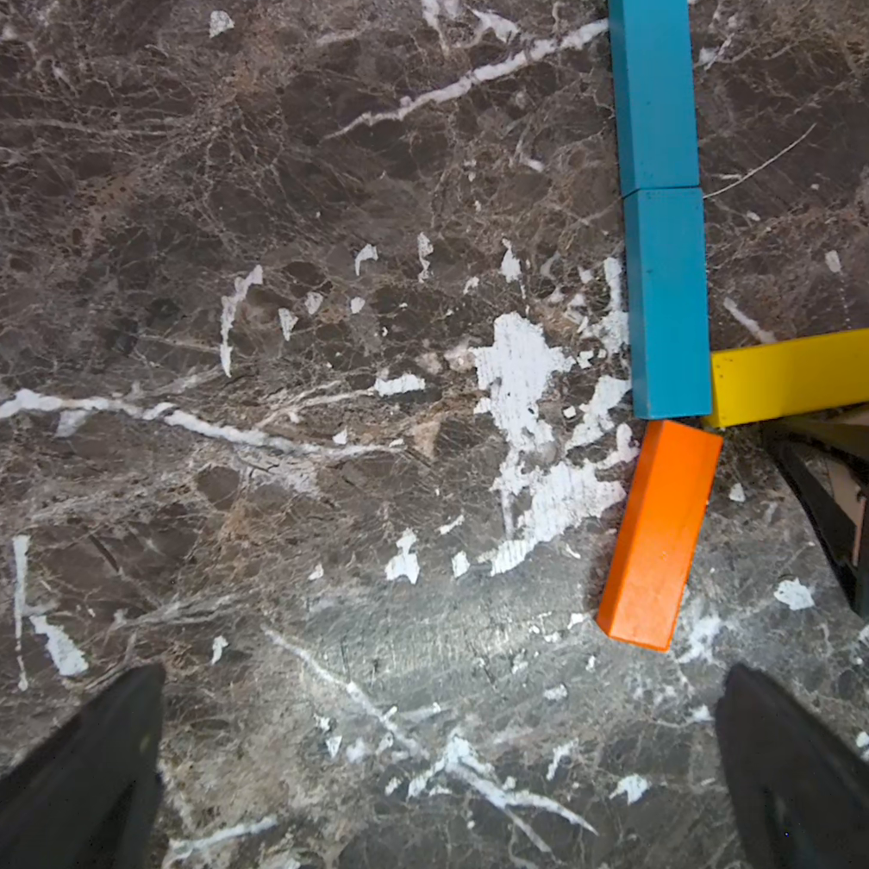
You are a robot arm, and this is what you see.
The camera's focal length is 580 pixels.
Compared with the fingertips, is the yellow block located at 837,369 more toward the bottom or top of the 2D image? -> Top
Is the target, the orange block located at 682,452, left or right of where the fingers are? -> Right
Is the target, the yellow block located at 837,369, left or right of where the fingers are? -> Right
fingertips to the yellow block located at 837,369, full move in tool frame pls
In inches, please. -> 6.8 inches right / 0.9 inches down / 6.5 inches forward
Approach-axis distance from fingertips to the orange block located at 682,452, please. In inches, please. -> 5.7 inches
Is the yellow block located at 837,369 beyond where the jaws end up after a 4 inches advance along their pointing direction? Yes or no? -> Yes
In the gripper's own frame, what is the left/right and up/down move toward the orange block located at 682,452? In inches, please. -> 4.0 inches right / 2.0 inches down
